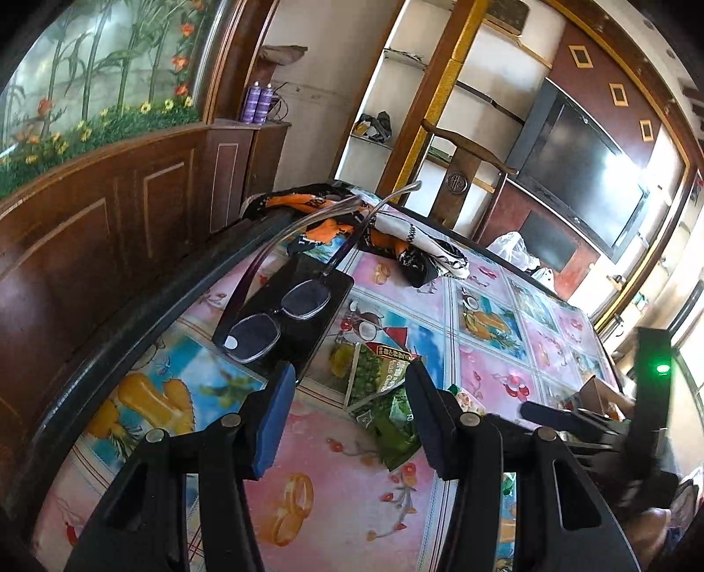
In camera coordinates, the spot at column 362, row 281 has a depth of 326 mm.
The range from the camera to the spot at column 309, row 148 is 1427 mm.
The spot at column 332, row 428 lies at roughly 180 mm from the camera.
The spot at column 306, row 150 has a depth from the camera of 1439 mm.
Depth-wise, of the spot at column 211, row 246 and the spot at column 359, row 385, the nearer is the spot at column 359, row 385.
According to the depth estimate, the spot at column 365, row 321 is 277 mm from the camera.
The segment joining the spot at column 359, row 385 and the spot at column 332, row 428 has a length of 39 mm.
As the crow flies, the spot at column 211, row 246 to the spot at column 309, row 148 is 1423 mm.
